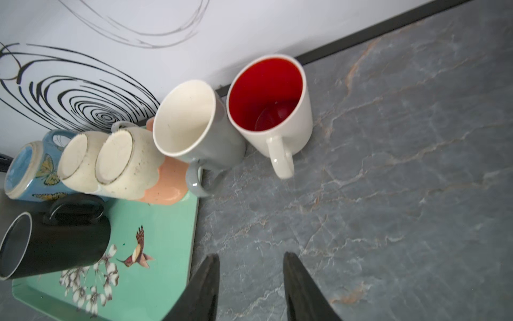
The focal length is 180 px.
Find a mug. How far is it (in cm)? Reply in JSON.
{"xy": [196, 123], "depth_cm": 22.7}
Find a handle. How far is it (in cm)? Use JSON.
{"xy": [280, 154], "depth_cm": 16.9}
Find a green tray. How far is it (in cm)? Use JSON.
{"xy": [147, 292], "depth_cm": 25.4}
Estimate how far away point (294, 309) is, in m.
0.075
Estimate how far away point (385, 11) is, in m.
0.245
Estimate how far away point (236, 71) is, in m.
0.321
